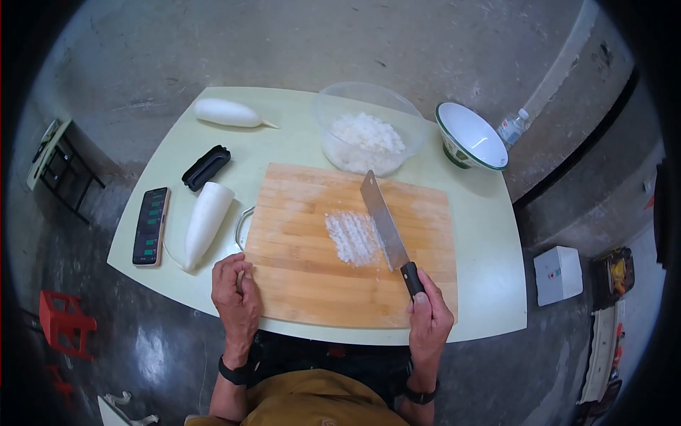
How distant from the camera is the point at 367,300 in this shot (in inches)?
12.44

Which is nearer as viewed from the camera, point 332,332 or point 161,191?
point 332,332

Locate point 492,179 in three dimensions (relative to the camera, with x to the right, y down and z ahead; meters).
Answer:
(0.449, -0.102, 0.517)

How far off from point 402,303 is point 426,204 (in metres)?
0.20

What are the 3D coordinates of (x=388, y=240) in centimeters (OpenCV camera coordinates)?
(7.7, 4.1, 32.8)

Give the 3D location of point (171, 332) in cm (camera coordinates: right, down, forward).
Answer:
(-84.7, 60.3, 73.7)

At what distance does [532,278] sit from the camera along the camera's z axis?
3.810 ft

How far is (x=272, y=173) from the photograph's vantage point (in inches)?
15.32

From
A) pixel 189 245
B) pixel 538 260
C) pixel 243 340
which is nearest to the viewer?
pixel 243 340

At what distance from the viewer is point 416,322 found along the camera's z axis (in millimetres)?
238

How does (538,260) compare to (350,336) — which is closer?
(350,336)

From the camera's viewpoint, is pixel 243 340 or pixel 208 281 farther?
pixel 208 281

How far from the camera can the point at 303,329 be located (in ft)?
0.97

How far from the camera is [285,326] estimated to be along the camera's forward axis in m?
0.29

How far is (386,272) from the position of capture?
338 mm

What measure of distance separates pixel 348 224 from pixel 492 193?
0.43 m

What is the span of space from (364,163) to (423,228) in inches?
6.63

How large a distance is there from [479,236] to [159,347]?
4.723ft

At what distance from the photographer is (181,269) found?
29.8 centimetres

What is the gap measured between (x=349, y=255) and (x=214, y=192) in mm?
239

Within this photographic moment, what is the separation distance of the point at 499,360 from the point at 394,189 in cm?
138.5

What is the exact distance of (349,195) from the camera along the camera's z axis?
1.300ft

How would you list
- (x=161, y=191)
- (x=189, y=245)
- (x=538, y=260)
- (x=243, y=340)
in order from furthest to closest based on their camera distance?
(x=538, y=260) > (x=161, y=191) > (x=189, y=245) > (x=243, y=340)
